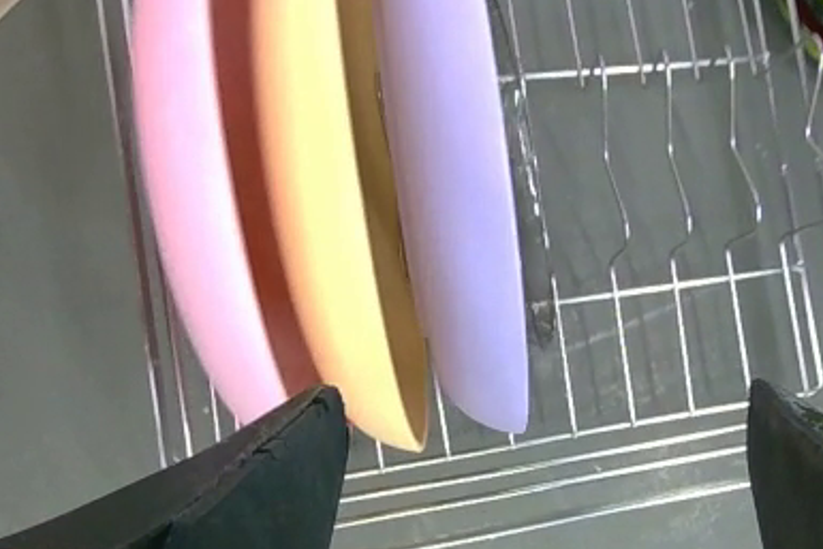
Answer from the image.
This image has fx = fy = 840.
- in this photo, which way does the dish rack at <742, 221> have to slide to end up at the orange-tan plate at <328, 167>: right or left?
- left
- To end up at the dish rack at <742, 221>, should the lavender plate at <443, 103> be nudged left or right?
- right
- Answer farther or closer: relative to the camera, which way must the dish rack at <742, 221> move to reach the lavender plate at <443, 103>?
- closer
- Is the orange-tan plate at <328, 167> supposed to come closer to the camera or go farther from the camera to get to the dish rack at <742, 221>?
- farther
